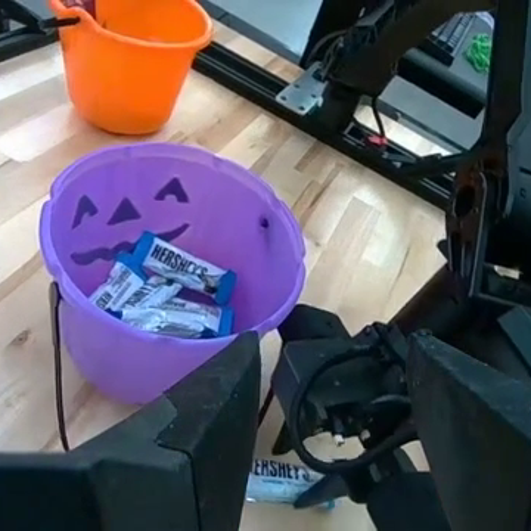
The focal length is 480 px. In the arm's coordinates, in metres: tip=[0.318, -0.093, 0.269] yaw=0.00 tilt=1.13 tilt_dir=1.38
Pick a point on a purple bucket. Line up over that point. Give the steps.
Purple bucket: pixel (164, 189)
Going straight down, the gripper lands: below the image
Gap right in the image: about -0.049 m
Gap up in the image: about 0.252 m
Image right, in the arm's axes = (cos(yaw), sin(yaw)) = (cos(0.00), sin(0.00)) = (1.000, 0.000)
Image up, in the arm's axes = (-sin(yaw), cos(yaw)) = (0.000, 1.000)
Move = gap right * image right + gap up * image up = -0.049 * (1.000, 0.000) + 0.252 * (0.000, 1.000) = (-0.049, 0.252) m
Goal = tip + move = (0.318, -0.093) + (-0.049, 0.252) = (0.269, 0.159) m
Distance to move = sqrt((-0.049)^2 + 0.252^2) = 0.257 m
Lined up before moving (within 0.02 m)? 0.257 >= 0.02, so no
